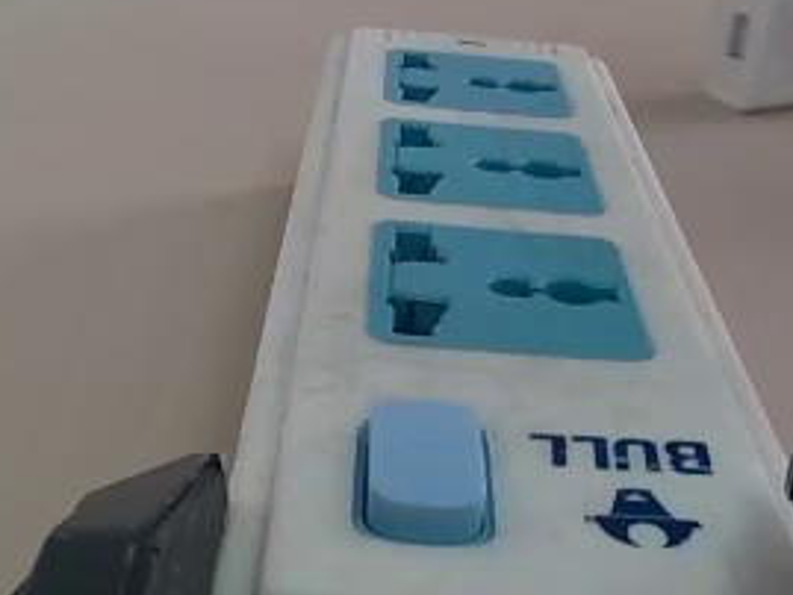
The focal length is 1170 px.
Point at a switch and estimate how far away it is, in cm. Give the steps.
Pixel: (428, 458)
Edge pixels: (361, 471), (487, 471)
Size in pixels = 487 - 361 = 126 px
Actual size ≈ 1.2 cm
Distance = focal length × actual size / size in pixels = 1170 × 1.2 / 126 = 11.1 cm
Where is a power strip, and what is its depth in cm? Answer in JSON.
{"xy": [514, 584], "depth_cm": 10.0}
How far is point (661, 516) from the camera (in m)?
0.109
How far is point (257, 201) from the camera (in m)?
0.245
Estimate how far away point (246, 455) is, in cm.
11.6
